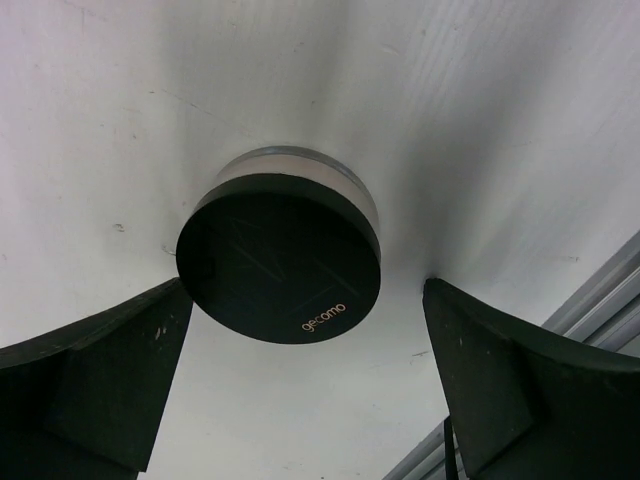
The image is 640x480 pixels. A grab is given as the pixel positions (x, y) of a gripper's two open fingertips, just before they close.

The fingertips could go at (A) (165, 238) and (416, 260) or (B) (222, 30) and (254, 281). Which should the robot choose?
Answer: A

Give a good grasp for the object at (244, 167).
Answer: [[165, 205], [404, 273]]

